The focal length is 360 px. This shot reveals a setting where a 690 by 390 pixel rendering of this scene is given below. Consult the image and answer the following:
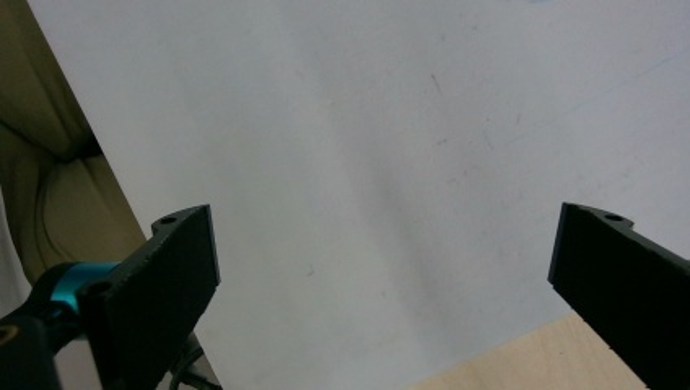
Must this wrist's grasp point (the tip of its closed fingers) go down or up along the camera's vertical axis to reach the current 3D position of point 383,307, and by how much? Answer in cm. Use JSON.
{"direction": "down", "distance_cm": 7.3}

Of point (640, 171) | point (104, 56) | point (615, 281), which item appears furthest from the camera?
point (104, 56)

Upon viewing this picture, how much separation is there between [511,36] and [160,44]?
0.247 m

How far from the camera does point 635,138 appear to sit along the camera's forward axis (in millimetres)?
230

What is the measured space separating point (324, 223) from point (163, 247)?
17.6cm

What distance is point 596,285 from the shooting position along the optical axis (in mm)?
82

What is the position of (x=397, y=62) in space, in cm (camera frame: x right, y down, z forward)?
(3.7, -9.1, 24.2)

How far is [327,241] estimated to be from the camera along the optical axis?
0.248 meters

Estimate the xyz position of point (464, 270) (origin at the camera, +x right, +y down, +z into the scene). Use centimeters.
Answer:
(8.2, 5.2, 24.1)

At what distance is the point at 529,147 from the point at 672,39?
0.362ft

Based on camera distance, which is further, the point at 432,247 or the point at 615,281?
the point at 432,247

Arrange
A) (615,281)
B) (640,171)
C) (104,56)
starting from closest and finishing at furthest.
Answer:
(615,281) → (640,171) → (104,56)

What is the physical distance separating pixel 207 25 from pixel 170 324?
24.0 cm

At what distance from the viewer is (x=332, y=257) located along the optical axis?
248 mm

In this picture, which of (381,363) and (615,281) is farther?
(381,363)

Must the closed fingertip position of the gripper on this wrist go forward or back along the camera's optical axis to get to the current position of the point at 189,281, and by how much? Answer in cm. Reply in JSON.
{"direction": "back", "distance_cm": 2.8}

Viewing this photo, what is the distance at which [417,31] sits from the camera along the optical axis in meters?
0.240

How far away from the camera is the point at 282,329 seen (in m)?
0.252

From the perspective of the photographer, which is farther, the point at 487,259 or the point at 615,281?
the point at 487,259

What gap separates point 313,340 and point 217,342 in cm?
7.1

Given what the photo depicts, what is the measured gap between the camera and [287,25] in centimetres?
24.8

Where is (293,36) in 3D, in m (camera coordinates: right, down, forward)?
(-0.036, -0.111, 0.248)

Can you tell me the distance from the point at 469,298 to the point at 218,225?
183 millimetres

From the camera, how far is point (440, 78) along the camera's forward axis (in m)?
0.240

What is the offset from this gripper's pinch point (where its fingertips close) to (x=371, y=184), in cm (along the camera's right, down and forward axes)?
(1.0, -1.4, 13.3)

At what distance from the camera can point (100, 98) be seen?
26.1 centimetres

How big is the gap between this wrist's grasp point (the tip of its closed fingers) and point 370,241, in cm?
13.6
